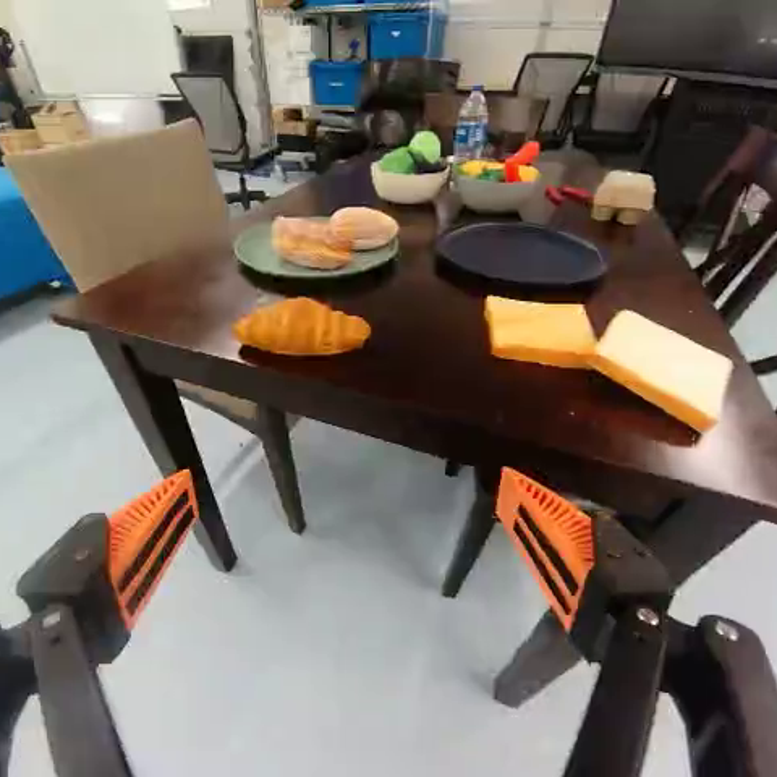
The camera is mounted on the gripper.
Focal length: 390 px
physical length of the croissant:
14 centimeters
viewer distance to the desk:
37 centimeters
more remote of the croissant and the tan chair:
the tan chair
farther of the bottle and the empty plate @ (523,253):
the bottle
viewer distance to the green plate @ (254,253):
58 centimeters
